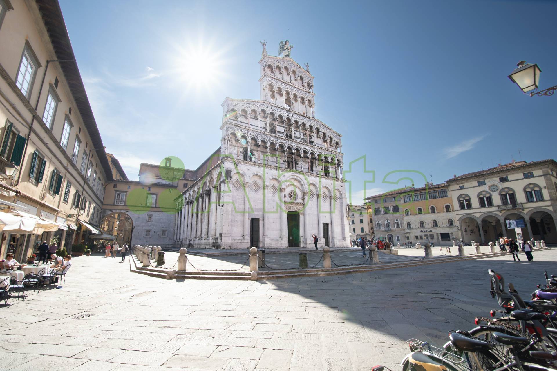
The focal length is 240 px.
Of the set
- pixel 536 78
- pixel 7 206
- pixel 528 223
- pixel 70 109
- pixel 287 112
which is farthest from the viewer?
pixel 528 223

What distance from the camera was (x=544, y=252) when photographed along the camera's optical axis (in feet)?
73.7

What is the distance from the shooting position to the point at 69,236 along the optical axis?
19.5 m

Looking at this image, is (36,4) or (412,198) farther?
(412,198)

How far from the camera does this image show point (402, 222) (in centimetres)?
4581

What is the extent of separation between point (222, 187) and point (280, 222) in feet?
21.8

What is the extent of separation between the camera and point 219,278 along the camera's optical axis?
31.0 feet

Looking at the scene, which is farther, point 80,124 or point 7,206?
point 80,124

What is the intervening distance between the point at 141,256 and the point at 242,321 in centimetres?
1250

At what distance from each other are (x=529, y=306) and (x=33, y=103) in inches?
631

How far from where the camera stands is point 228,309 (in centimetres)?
543

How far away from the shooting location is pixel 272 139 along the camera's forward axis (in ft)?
82.8

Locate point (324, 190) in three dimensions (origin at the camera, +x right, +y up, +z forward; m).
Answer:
(5.35, -0.59, 27.72)

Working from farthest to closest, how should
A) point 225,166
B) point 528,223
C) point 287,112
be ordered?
point 528,223
point 287,112
point 225,166

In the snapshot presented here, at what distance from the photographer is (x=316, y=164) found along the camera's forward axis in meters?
28.2

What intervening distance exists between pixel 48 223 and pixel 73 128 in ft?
32.0

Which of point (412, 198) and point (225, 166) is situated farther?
point (412, 198)

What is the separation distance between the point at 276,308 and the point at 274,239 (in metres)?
17.5

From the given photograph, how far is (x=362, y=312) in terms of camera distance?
4980mm

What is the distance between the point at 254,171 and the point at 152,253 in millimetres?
11220

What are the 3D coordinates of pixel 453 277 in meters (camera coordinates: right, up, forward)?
(6.94, -3.64, 9.44)

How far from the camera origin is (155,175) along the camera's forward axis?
1602 inches

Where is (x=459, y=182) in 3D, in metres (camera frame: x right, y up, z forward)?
(31.04, 0.57, 40.72)
